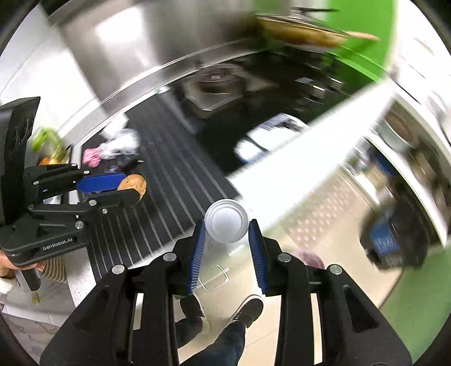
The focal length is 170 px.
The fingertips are 4.2 inches off the work surface.
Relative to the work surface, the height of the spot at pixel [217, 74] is 1.0 inches.
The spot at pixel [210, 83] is 1.0 inches above the work surface.
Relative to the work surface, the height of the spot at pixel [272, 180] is 0.0 inches.
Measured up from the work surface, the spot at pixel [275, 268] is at 6.1 inches.
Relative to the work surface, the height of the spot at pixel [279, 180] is 0.0 inches.
